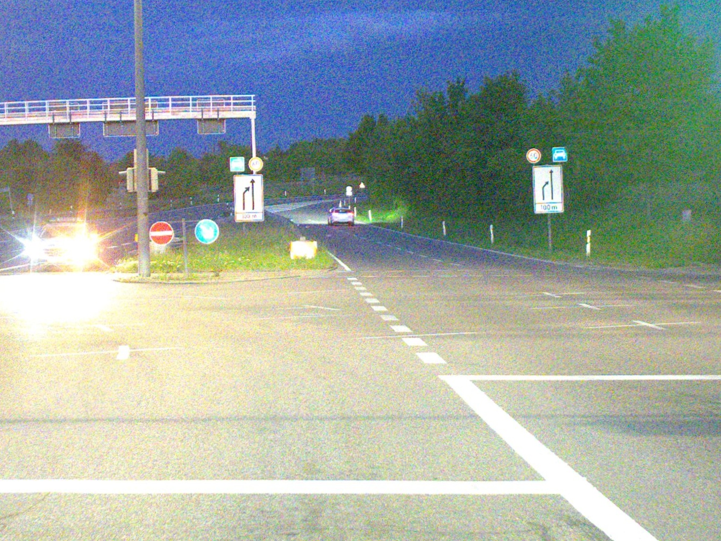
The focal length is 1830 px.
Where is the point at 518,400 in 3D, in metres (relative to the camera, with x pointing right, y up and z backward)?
(1.37, -1.13, -16.05)

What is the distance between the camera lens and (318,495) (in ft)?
34.5

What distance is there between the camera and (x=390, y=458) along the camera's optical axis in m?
12.2

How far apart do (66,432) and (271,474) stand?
9.60ft

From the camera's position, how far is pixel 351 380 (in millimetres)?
18113

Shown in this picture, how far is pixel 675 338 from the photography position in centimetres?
2451

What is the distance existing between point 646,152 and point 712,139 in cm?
285

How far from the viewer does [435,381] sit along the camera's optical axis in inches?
708

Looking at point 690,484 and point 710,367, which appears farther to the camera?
point 710,367

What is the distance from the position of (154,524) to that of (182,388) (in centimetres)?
763

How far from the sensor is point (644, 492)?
35.1 feet

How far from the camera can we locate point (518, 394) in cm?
1663

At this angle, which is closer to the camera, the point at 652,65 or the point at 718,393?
the point at 718,393

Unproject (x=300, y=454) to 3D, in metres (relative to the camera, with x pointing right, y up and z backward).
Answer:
(-0.40, -1.23, -12.30)

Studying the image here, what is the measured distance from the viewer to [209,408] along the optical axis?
50.6 ft

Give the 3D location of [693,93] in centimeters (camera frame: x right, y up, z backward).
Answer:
(1361, 720, -7539)

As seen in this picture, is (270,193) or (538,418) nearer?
(538,418)

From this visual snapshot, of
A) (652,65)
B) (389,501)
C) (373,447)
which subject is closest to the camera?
(389,501)

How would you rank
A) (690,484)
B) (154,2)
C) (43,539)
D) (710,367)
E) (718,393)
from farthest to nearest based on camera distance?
(154,2)
(710,367)
(718,393)
(690,484)
(43,539)

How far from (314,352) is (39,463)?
10414mm

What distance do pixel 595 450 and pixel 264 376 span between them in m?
6.17

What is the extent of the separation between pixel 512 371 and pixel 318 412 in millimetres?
4665

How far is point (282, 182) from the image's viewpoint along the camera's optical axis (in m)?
78.5
